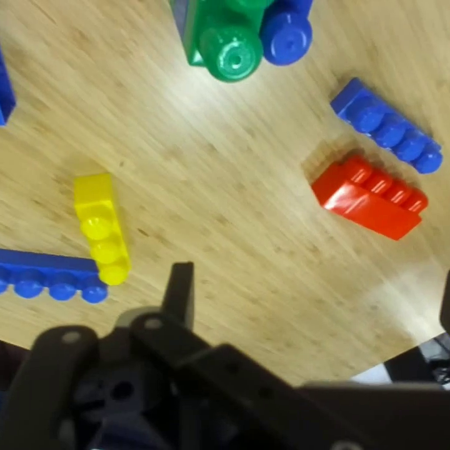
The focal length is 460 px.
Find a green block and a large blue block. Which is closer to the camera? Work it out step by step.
Green block: at (218, 24), depth ≈ 19.9 cm
Large blue block: at (362, 110), depth ≈ 38.4 cm
Comparison: 19.9 < 38.4
Closer: green block
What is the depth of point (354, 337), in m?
0.730
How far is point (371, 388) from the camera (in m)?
0.097
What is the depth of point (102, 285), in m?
0.474
